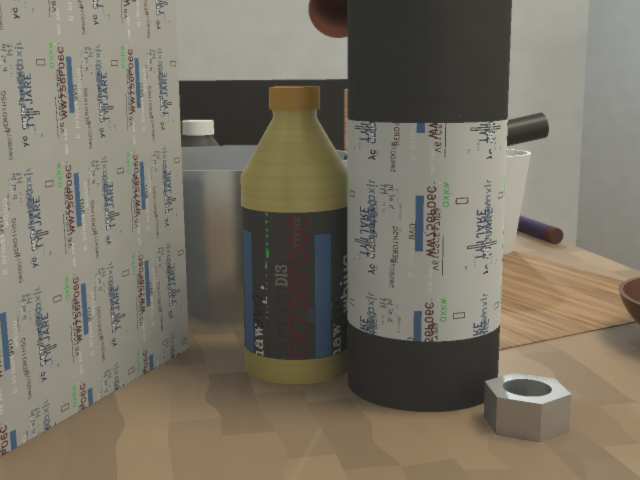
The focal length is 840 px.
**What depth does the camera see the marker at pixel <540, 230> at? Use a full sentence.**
The range from the camera to the marker at pixel <540, 230> is 90.5 centimeters.

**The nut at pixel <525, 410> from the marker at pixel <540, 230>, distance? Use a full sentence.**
The distance from the nut at pixel <525, 410> to the marker at pixel <540, 230> is 51.4 centimeters.

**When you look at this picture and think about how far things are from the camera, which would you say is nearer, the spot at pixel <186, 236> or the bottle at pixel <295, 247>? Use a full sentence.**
Comparing how far the spot at pixel <186, 236> and the bottle at pixel <295, 247> are from the camera, the nearer is the bottle at pixel <295, 247>.

